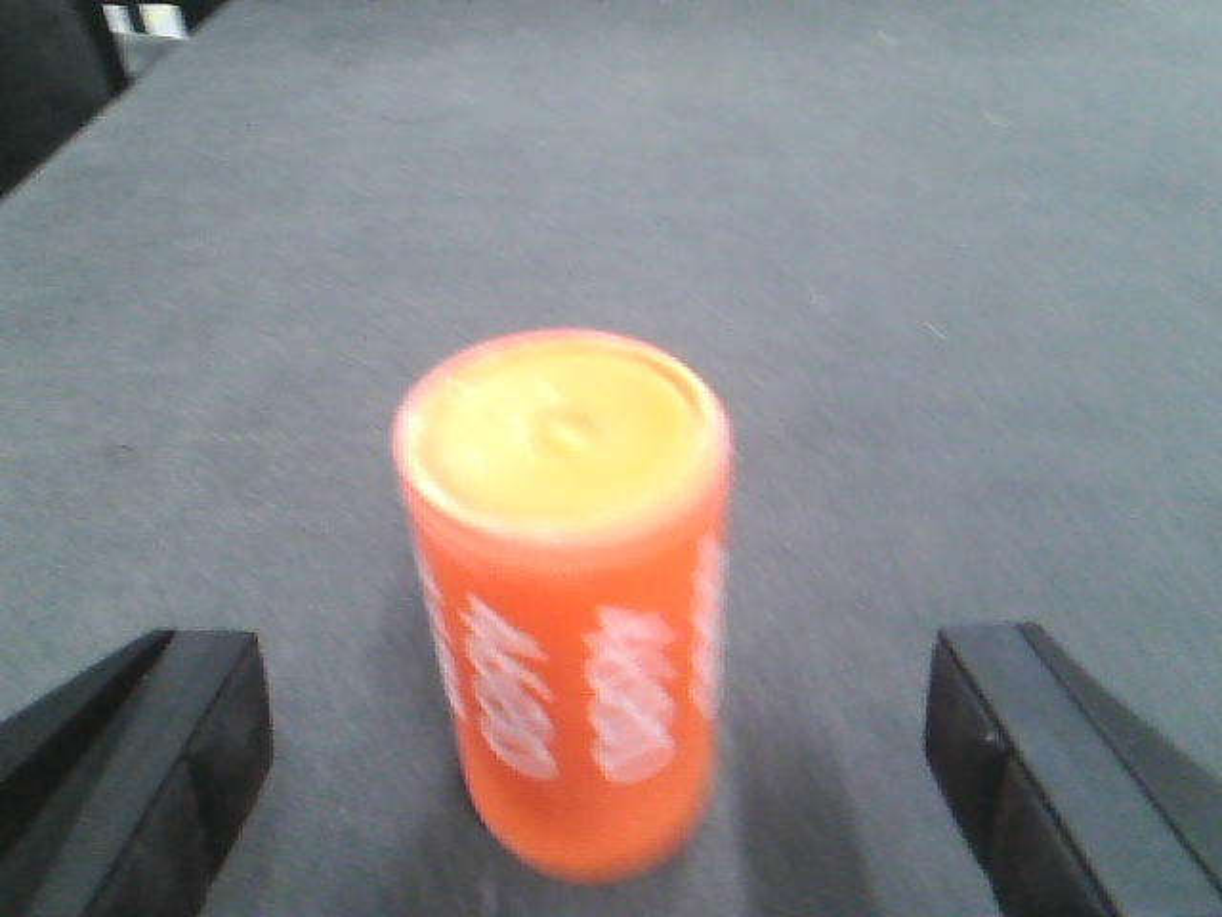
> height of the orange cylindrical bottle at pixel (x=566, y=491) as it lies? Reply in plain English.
In this pose, the height of the orange cylindrical bottle at pixel (x=566, y=491) is 8.0 cm.
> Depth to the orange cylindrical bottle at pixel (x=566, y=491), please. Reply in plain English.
From where the picture was taken, the orange cylindrical bottle at pixel (x=566, y=491) is about 11.7 cm away.
